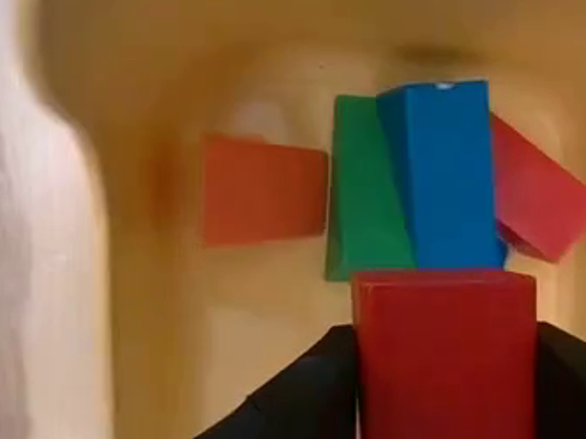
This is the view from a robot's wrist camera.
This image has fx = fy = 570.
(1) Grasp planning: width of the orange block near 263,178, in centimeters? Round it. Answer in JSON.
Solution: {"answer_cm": 3}
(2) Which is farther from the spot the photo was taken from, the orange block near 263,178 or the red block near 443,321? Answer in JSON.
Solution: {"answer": "orange block"}
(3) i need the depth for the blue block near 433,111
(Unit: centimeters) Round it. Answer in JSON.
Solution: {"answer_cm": 18}
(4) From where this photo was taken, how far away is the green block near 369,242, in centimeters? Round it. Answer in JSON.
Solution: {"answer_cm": 19}
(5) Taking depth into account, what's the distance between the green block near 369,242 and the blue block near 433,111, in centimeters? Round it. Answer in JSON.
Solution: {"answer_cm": 5}
